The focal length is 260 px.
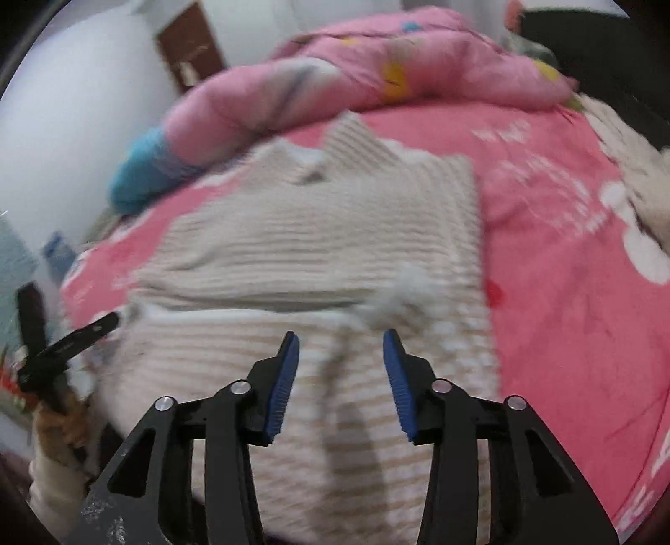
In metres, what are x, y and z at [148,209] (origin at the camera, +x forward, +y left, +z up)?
(0.655, 0.635, 0.217)

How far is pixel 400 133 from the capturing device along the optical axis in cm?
42.0

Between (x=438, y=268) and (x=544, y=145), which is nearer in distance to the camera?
(x=438, y=268)

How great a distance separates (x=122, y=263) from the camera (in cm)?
43.7

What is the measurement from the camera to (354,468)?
0.116 m

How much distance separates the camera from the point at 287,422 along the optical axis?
0.139 meters

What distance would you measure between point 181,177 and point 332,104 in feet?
1.687

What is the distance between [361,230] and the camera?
19.8 centimetres

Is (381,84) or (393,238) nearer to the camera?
(393,238)

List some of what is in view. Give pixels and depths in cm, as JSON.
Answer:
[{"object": "white fluffy tuft", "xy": [398, 294], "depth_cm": 16.3}]

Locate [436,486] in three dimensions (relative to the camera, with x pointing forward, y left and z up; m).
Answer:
(0.041, -0.022, -0.048)

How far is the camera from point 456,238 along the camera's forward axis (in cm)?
17.3

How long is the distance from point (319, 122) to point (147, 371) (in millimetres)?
673

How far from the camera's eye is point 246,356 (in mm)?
165

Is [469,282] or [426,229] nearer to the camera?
[469,282]

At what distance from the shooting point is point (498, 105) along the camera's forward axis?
1.473ft

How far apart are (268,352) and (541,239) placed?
0.836 ft

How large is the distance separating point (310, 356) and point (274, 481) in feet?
0.289
